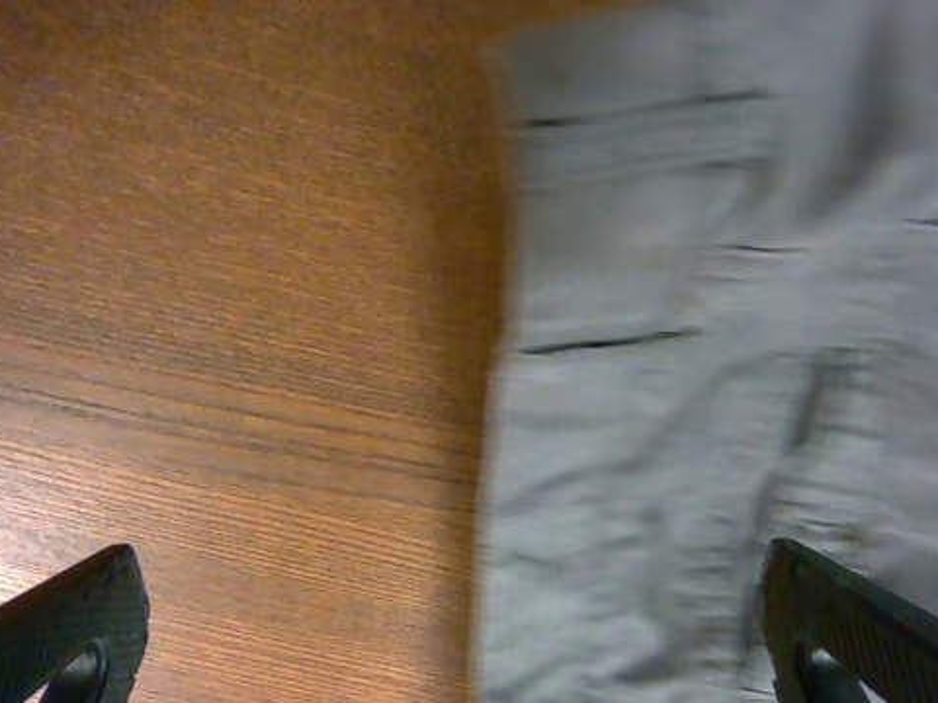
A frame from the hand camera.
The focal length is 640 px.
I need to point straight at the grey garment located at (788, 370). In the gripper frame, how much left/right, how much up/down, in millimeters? right 113 millimeters, down 27 millimeters
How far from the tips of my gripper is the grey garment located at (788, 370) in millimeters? approx. 167 millimeters
